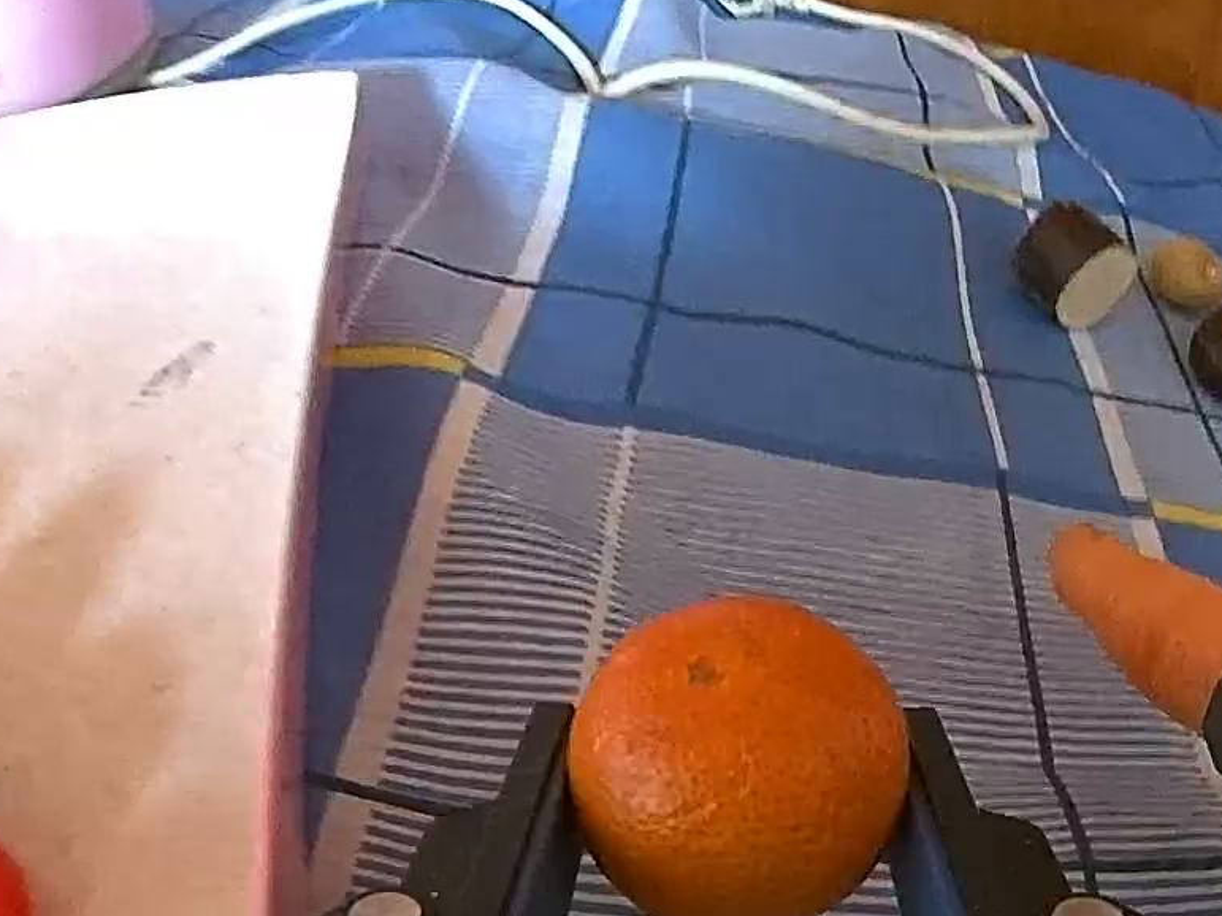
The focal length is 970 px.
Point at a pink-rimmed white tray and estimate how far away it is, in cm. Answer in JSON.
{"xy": [3, 439], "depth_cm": 18.8}
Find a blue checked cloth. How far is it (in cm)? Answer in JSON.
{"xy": [655, 354], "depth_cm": 24.8}
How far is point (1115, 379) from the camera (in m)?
0.280
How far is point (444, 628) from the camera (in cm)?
17.8
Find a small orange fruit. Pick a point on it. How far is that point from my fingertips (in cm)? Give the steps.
Where the fingertips would meet: at (728, 724), depth ≈ 13.1 cm
Small orange fruit: at (734, 740), depth ≈ 9.3 cm
Forward = object depth − fingertip depth = 9.3 − 13.1 = -3.8 cm
Right of the fingertips ≈ 0.1 cm
Down from the fingertips ≈ -0.8 cm
Total distance = √(forward² + right² + down²) = √((-3.8)² + 0.1² + (-0.8)²) = 3.9 cm
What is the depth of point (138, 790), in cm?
14.0
